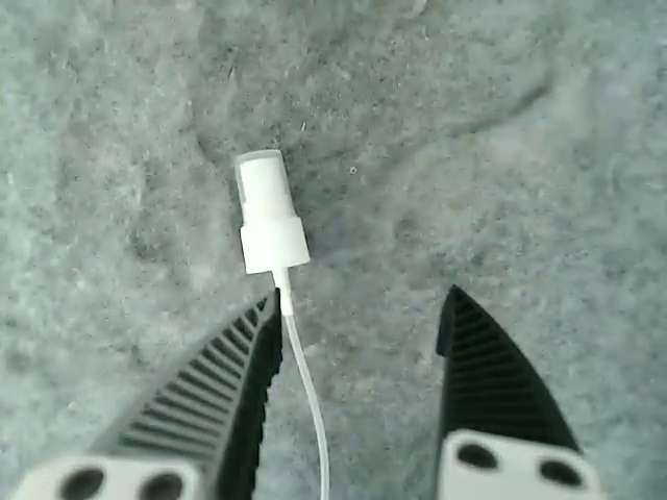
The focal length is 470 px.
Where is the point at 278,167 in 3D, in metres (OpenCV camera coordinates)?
(-0.018, -0.028, 0.157)

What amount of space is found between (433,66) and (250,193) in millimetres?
73

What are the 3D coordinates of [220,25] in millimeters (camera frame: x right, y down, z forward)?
(-37, -75, 157)

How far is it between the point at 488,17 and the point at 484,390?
12.2 cm

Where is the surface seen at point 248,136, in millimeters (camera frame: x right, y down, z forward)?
(-29, -40, 162)

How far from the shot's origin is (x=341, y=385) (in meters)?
0.174

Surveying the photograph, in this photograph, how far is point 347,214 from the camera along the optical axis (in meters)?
0.164

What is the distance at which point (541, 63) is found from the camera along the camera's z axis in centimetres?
15.5

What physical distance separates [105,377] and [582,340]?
0.174 metres

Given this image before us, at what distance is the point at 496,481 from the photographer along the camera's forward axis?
69mm

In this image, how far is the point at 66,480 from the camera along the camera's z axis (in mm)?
70

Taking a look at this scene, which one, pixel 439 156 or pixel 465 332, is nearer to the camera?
pixel 465 332

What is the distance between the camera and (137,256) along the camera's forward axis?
16.9 cm

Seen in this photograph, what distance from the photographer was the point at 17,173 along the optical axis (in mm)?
167

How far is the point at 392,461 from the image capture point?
0.178 meters

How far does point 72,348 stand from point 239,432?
4.70 inches

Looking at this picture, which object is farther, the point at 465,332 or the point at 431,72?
the point at 431,72

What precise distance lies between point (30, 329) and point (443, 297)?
0.500 ft

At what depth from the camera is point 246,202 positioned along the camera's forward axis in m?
0.155

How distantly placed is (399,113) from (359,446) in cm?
12.2
